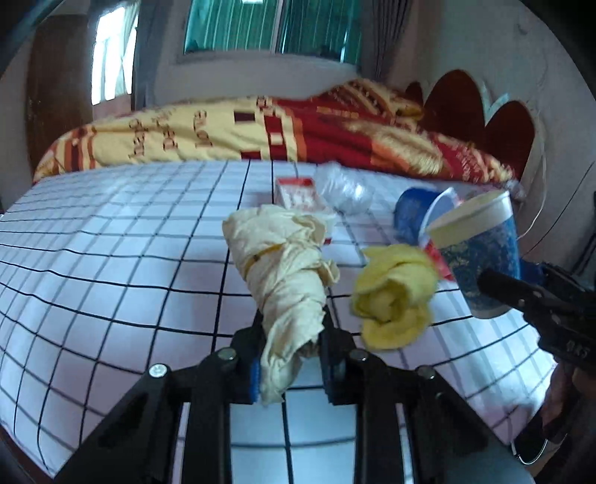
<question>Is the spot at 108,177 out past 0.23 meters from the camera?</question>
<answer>yep</answer>
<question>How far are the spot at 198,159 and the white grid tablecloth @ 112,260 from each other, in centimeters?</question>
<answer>34.0 centimeters</answer>
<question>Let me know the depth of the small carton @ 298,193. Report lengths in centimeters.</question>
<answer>26.8 centimeters</answer>
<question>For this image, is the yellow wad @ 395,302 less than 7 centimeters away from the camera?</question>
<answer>nope</answer>
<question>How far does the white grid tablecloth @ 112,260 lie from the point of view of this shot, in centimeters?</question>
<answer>18.5 centimeters</answer>
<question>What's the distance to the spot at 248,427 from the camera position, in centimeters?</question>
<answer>10.2 centimeters</answer>
